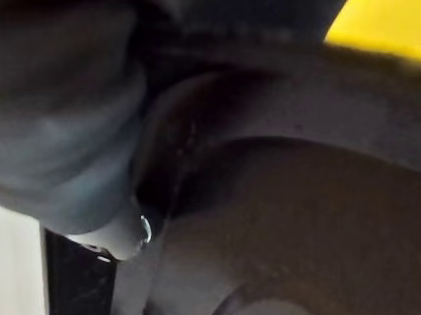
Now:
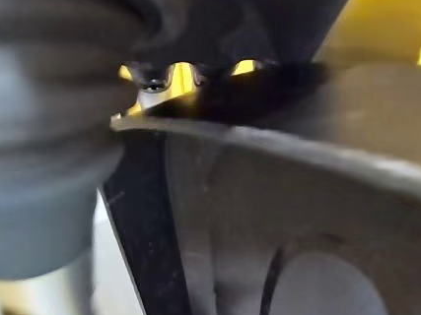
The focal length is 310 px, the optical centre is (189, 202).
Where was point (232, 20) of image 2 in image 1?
moved
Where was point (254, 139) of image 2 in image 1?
moved
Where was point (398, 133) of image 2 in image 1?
out of view
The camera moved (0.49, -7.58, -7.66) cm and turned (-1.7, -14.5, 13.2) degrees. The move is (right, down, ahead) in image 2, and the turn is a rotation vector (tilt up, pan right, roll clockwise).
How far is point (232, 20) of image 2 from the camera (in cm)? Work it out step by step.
In image 1: it moved, so can't triangulate
Depth by eye ~ 7.5 cm
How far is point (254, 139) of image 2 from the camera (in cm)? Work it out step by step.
In image 1: it moved, so can't triangulate
Depth by eye ~ 7.0 cm
